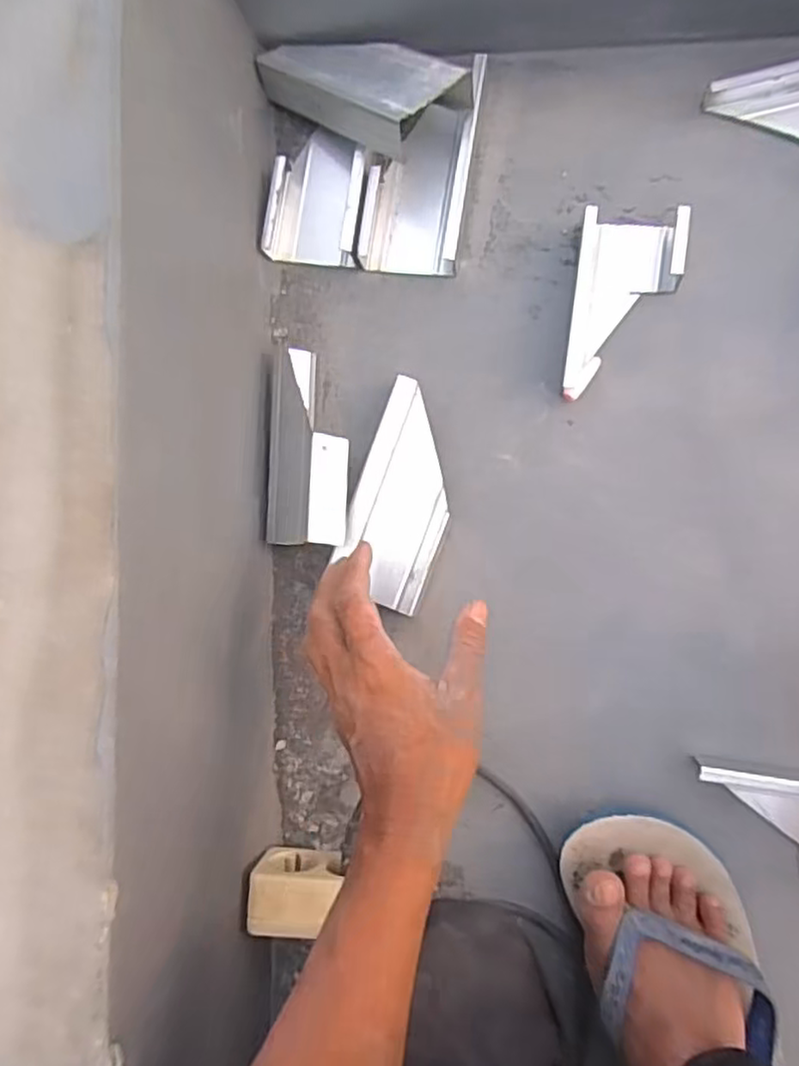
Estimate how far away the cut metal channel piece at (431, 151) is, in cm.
53.9
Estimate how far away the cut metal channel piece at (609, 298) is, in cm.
50.8
